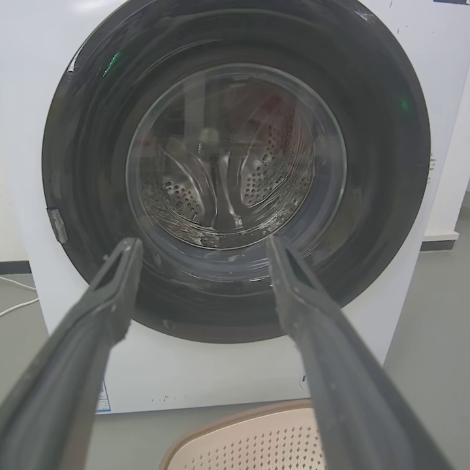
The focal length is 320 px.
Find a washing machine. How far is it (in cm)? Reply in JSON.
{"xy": [217, 123], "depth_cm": 44.1}
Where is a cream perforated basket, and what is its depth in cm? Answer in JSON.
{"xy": [264, 439], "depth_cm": 50.9}
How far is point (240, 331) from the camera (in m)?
0.49
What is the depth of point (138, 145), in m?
0.42
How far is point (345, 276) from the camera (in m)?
0.47
